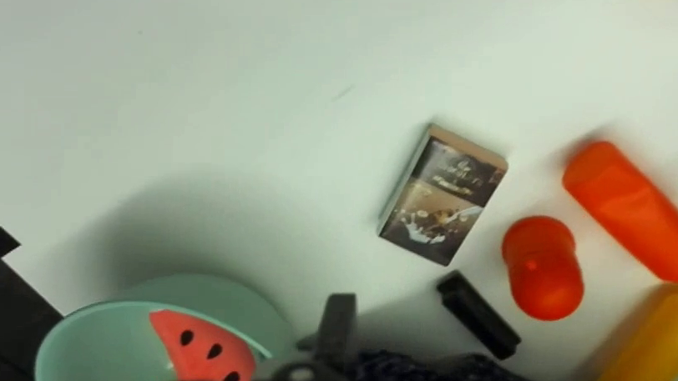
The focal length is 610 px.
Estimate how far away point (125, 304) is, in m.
0.33
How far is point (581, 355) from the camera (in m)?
0.43
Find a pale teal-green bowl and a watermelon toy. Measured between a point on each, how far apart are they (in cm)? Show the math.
Pale teal-green bowl: pixel (103, 366), depth ≈ 40.3 cm
Watermelon toy: pixel (210, 355), depth ≈ 39.7 cm
Difference in the image plane ≈ 7.3 cm
Depth difference = 40.3 - 39.7 = 0.6 cm
Total distance = √(difference in the image plane² + depth difference²) = √(7.3² + 0.6²) = 7.3 cm
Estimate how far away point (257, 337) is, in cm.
33.9
